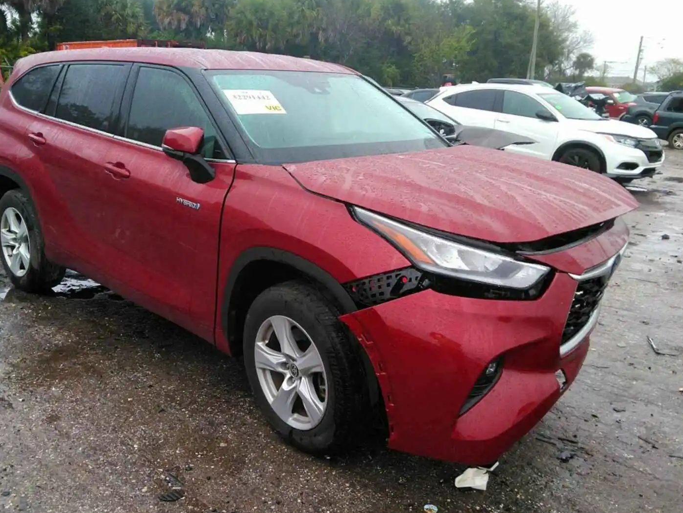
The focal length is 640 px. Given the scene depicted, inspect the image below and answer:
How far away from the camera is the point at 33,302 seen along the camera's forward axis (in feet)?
15.3

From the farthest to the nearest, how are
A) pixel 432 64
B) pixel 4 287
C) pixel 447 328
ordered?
pixel 432 64
pixel 4 287
pixel 447 328

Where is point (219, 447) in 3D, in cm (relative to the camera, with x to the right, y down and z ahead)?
(-58, 91, 302)

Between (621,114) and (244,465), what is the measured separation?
23553mm

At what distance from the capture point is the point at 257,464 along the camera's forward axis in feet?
9.55

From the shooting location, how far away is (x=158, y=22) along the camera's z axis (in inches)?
2084

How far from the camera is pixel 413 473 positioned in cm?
296

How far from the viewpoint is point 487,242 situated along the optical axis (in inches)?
96.9

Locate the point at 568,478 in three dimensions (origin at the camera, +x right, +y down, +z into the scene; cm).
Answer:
(102, 101, 299)

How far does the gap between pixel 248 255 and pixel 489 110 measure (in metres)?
9.57

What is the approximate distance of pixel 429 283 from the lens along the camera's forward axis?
2.42 meters

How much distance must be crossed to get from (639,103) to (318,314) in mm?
24841

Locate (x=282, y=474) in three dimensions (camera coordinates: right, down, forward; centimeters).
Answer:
(-27, 97, 285)

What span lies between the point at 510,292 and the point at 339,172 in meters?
0.95

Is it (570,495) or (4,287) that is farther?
(4,287)

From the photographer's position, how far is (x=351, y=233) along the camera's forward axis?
8.45ft

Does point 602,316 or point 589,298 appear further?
point 602,316

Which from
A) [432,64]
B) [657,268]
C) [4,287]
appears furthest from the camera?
[432,64]

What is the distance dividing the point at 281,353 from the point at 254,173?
0.85 m

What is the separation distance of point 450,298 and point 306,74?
210 centimetres

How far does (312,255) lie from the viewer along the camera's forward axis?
265cm

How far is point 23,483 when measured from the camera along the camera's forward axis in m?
2.66

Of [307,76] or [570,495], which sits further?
[307,76]
